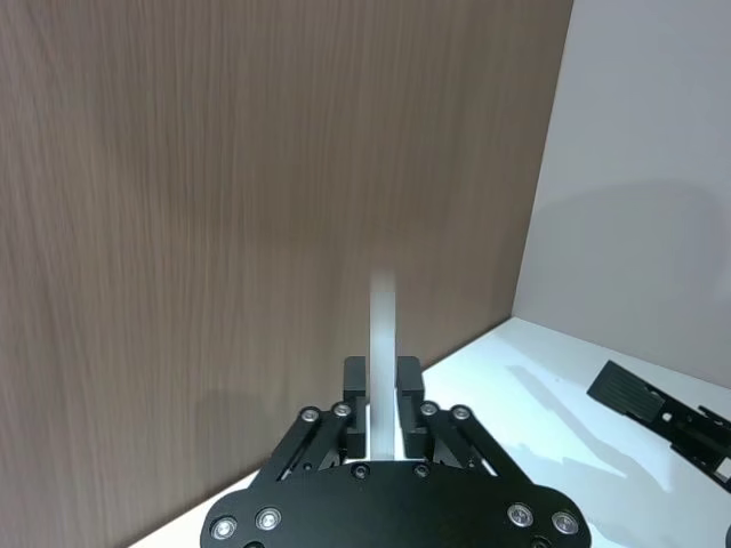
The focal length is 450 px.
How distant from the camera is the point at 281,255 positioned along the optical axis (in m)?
0.327

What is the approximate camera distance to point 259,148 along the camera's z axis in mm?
295

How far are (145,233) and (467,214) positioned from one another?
1.255 ft

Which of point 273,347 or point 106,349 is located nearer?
point 106,349

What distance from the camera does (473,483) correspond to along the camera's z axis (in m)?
0.120

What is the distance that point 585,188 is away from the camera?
0.683 m

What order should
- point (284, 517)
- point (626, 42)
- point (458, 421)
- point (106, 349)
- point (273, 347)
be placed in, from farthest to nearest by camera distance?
point (626, 42) → point (273, 347) → point (106, 349) → point (458, 421) → point (284, 517)

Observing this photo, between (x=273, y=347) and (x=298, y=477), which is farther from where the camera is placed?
(x=273, y=347)

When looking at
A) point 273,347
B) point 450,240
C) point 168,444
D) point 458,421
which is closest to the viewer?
point 458,421

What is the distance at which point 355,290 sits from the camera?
0.406 metres

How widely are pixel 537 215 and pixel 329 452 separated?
67.2cm

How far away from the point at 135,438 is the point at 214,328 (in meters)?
0.080

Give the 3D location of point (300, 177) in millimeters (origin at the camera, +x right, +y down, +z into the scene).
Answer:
(-48, -65, 325)

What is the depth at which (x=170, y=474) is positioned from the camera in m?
0.302

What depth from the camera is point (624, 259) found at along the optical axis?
26.22 inches

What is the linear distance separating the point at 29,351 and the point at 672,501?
0.527 meters

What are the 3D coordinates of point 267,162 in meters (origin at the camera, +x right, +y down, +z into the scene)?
(-0.067, -0.070, 0.302)

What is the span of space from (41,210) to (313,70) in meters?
0.189

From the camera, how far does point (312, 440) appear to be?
0.472ft

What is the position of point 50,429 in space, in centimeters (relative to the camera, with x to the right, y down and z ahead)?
(-16.5, 8.5, 23.2)

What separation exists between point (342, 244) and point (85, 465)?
0.226 m

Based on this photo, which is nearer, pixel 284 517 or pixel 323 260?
pixel 284 517

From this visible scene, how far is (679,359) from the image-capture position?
64.4 cm
